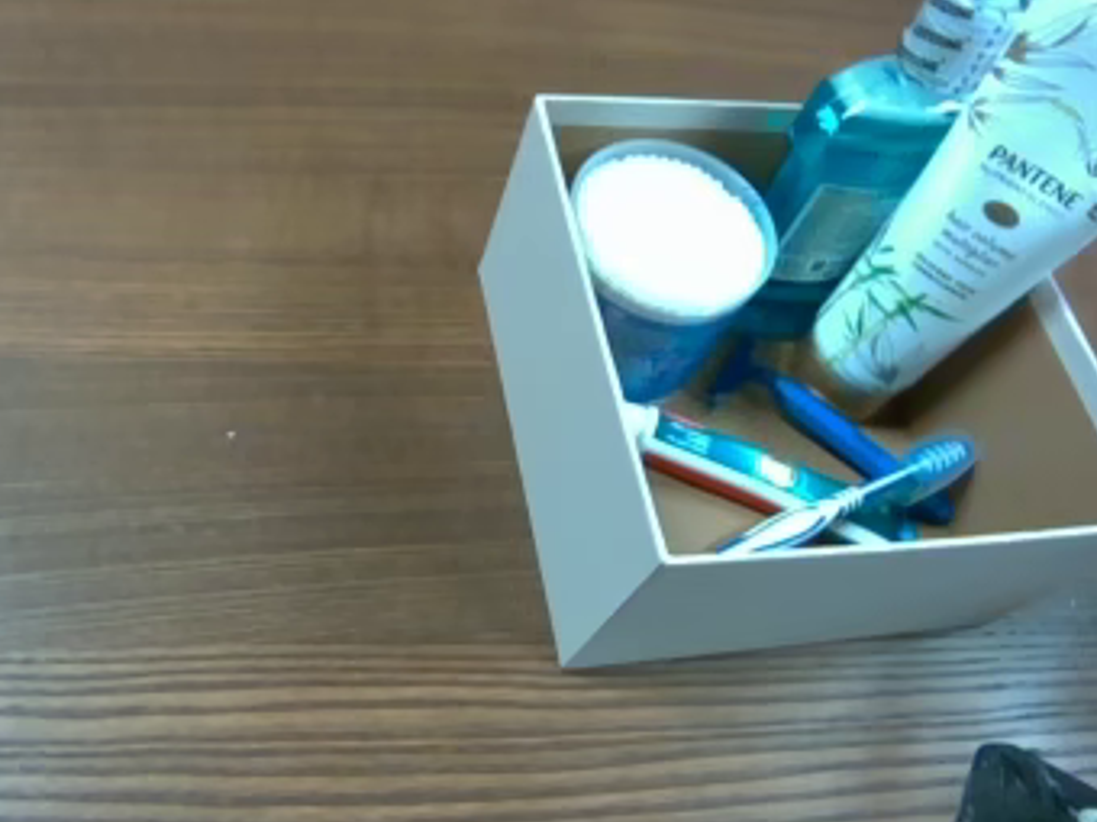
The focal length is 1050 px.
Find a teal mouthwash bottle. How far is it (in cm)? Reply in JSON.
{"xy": [869, 127], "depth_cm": 36.8}
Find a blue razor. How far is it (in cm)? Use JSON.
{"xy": [814, 417], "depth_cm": 43.9}
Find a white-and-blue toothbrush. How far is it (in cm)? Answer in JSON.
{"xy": [934, 465], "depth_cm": 41.3}
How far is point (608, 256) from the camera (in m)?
0.377
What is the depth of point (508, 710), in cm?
36.9
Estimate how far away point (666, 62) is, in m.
0.562
